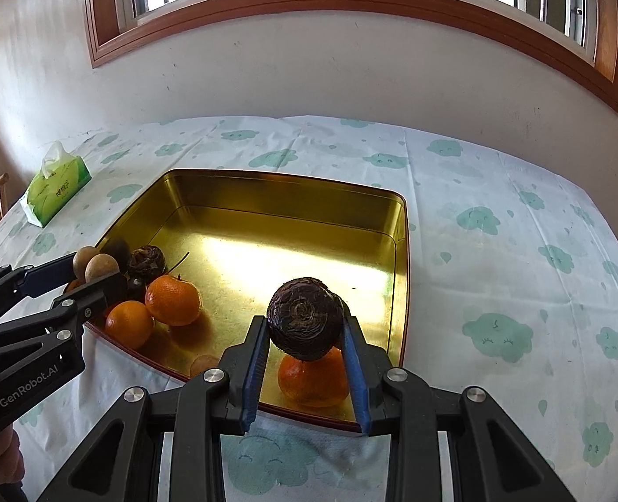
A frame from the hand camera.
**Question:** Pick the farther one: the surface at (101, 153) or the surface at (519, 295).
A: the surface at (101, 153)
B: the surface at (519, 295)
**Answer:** A

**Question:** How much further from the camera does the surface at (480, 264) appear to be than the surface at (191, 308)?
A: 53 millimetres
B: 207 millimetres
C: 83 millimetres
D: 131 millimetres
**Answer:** A

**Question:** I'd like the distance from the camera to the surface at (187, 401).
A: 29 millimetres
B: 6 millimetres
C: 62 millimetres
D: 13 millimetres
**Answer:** C

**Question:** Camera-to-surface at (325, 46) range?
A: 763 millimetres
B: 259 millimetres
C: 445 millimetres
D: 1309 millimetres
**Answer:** C

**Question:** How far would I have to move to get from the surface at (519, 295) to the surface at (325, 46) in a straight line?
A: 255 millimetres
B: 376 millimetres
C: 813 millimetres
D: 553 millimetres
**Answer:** D

